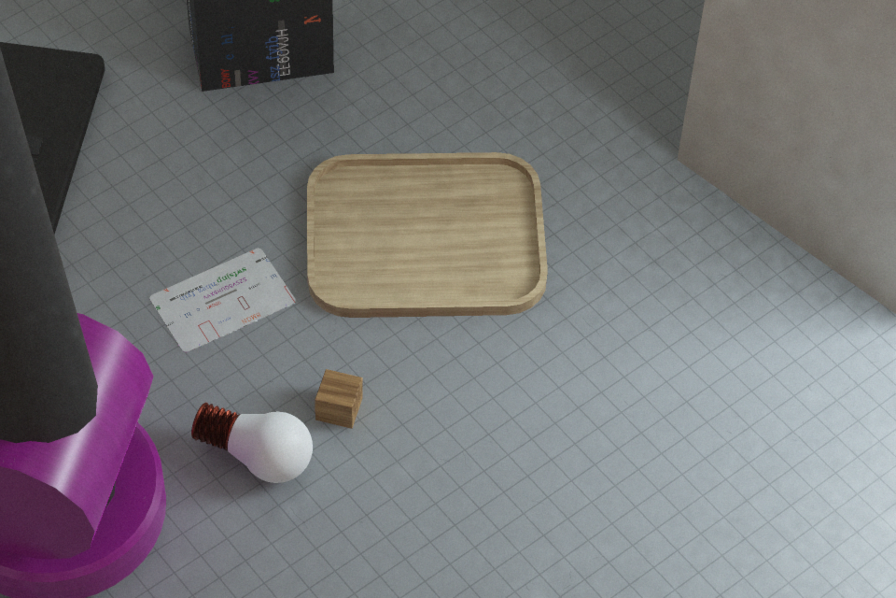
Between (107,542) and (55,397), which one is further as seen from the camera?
(107,542)

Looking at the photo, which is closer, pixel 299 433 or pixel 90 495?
pixel 90 495

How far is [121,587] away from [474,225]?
363 mm

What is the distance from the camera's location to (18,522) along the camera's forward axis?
1.352 meters

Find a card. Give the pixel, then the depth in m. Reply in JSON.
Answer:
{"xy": [222, 300], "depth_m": 1.549}

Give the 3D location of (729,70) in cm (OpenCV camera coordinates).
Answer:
(18.9, -15.3, 152.7)

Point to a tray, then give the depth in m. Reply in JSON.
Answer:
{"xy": [426, 234], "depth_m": 1.584}

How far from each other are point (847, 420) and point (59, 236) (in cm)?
55.3

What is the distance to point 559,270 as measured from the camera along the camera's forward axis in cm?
157.3

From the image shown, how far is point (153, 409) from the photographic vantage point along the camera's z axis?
1497 millimetres

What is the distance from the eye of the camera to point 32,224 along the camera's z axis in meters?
1.192

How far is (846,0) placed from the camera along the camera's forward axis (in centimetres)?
140.1

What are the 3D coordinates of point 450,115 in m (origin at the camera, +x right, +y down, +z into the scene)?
(0.002, -0.133, 1.653)

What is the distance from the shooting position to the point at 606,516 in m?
1.459

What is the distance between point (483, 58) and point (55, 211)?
0.338 m

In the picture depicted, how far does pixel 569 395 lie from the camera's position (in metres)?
1.513

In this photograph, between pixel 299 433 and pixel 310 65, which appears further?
pixel 310 65

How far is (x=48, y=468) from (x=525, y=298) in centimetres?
38.1

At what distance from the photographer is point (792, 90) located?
4.894 feet
